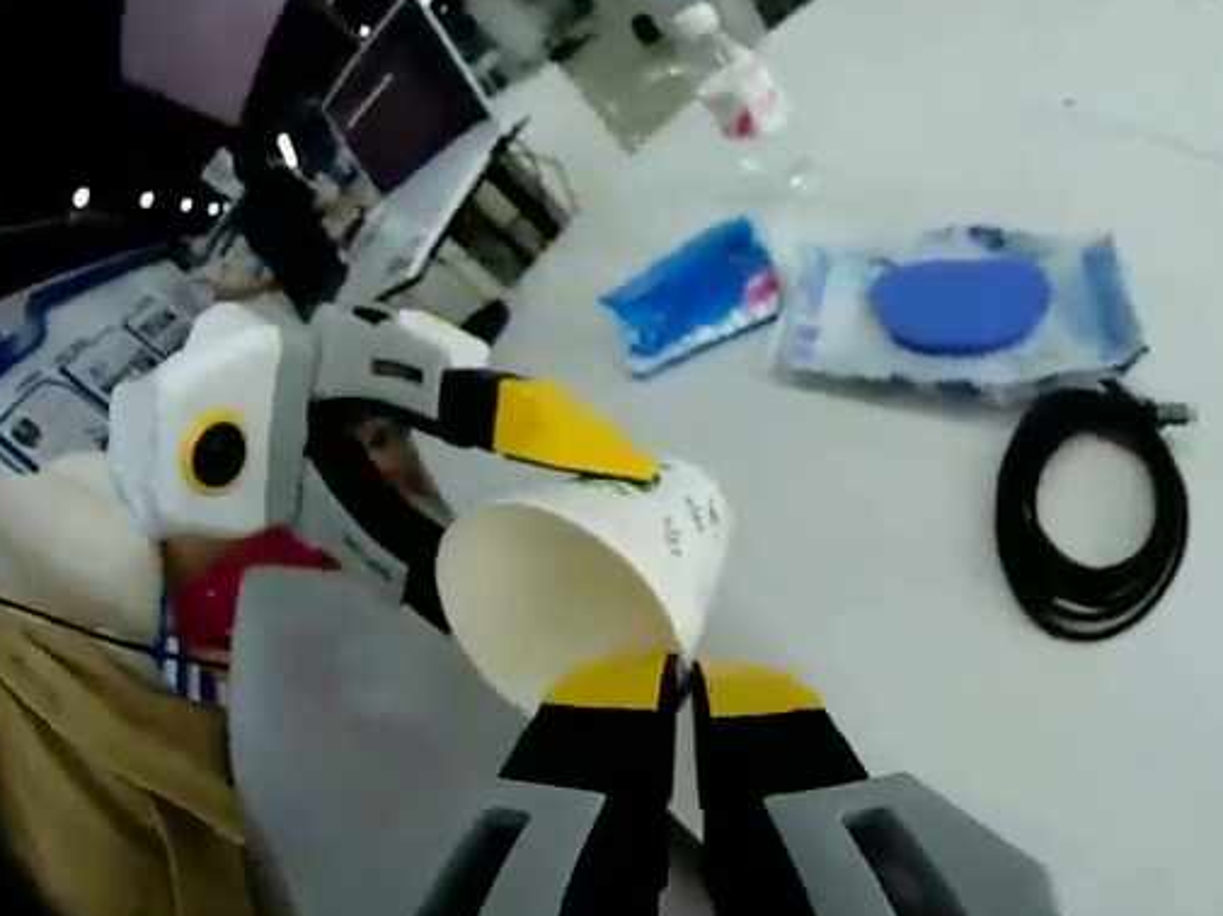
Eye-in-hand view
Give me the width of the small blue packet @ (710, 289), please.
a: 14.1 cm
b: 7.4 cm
b

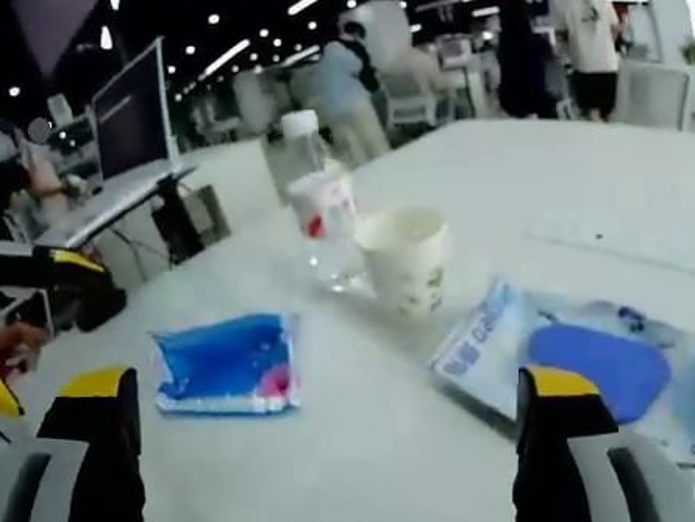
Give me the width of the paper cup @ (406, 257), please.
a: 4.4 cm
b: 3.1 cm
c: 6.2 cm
c

